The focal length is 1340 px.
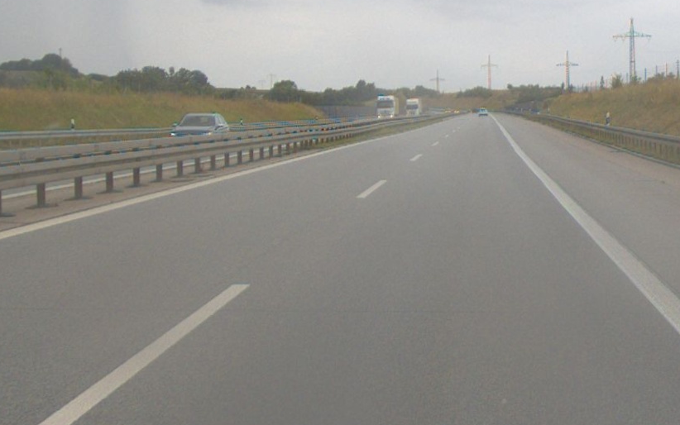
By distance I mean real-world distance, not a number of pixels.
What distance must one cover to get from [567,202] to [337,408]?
15.8m

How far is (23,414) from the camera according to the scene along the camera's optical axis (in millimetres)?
7031

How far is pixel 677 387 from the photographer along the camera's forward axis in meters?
7.35

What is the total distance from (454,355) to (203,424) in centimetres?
218

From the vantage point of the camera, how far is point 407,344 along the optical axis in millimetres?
8862

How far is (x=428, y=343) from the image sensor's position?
895 cm

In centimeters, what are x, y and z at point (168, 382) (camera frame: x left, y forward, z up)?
(94, 771, -90)

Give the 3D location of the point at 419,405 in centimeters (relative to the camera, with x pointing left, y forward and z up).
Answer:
(-42, 710, -96)

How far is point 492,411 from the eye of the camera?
6892mm

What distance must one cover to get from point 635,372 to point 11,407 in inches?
137

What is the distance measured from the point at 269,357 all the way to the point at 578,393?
7.06 ft

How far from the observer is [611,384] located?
7.54 m

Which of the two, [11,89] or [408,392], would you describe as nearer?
[408,392]

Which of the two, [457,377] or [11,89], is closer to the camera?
[457,377]

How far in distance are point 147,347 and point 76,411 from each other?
179cm

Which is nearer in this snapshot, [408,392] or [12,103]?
[408,392]

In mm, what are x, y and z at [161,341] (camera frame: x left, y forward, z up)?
(1165, 9139, -802)

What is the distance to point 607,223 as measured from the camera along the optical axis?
18163 mm

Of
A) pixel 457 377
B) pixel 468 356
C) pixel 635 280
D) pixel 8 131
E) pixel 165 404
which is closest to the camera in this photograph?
pixel 165 404

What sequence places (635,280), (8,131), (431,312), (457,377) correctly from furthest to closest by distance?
(8,131), (635,280), (431,312), (457,377)

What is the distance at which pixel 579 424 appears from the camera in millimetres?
6563

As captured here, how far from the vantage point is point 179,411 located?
6940 millimetres

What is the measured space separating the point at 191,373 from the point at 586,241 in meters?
8.60
